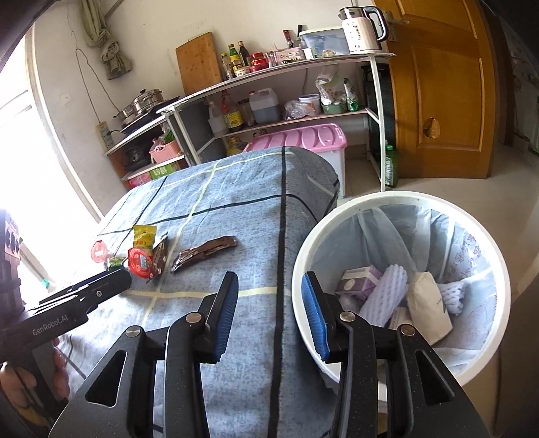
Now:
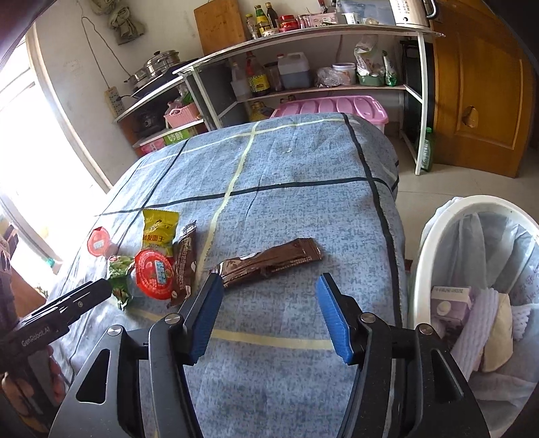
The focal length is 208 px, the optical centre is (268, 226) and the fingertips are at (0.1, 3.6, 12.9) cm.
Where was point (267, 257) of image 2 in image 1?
[204, 247]
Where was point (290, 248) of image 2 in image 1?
[218, 240]
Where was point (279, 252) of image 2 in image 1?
[211, 243]
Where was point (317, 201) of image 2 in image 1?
[242, 214]
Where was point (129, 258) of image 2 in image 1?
[123, 257]
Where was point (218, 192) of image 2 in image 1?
[184, 214]
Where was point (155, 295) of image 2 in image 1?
[139, 274]
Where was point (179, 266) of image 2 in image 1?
[155, 259]
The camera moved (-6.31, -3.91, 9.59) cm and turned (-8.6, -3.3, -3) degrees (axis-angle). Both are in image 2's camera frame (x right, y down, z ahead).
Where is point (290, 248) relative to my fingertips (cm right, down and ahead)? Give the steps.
In image 1: (218, 240)
Lens distortion: small
Without the rotation = (218, 240) rotated by (8.6, 3.3, 3) degrees = (231, 206)
Shift in x = 231 - 290 = -59 px
Pixels from centre = 231 - 268 = -37 px
Depth = (focal length · move right - pixels from centre · move ahead) / shift = (208 · (-6.31) - (-37) · 9.59) / (-59) = (-1312.48 - (-354.83)) / (-59) = -957.65 / (-59) = 16.2 cm
Right of the camera = (x - centre x) · depth / focal length = (290 - 268) · 16.2 / 208 = 1.7 cm
Down from the camera = (y - centre y) · depth / focal length = (248 - 226) · 16.2 / 208 = 1.7 cm
Offset = (right, down, depth) - fingertips = (1.7, 1.7, 16.2) - (0.1, 3.6, 12.9) = (1.6, -1.9, 3.3) cm
Between the fingers? no
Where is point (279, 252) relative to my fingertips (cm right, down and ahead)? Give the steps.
In image 1: (211, 243)
Lens distortion: small
Without the rotation = (211, 243) rotated by (8.6, 3.3, 3) degrees = (224, 209)
Shift in x = 224 - 279 = -55 px
Pixels from centre = 224 - 268 = -44 px
Depth = (focal length · move right - pixels from centre · move ahead) / shift = (208 · (-6.31) - (-44) · 9.59) / (-55) = (-1312.48 - (-421.96)) / (-55) = -890.52 / (-55) = 16.2 cm
Right of the camera = (x - centre x) · depth / focal length = (279 - 268) · 16.2 / 208 = 0.9 cm
Down from the camera = (y - centre y) · depth / focal length = (252 - 226) · 16.2 / 208 = 2.0 cm
Offset = (right, down, depth) - fingertips = (0.9, 2.0, 16.2) - (0.1, 3.6, 12.9) = (0.8, -1.6, 3.3) cm
Between the fingers? no
